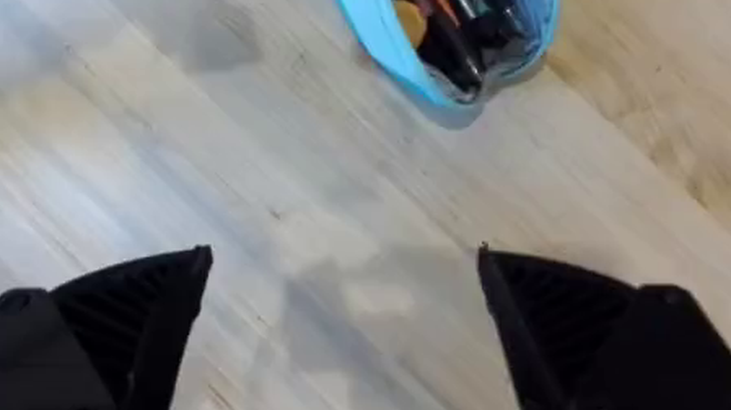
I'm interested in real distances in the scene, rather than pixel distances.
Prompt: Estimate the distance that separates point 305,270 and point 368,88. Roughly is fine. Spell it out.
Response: fourteen centimetres

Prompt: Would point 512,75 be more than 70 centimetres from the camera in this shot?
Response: no

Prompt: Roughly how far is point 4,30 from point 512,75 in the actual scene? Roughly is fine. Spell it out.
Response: thirty-eight centimetres

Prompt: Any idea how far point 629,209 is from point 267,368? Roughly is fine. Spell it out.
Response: twenty-eight centimetres

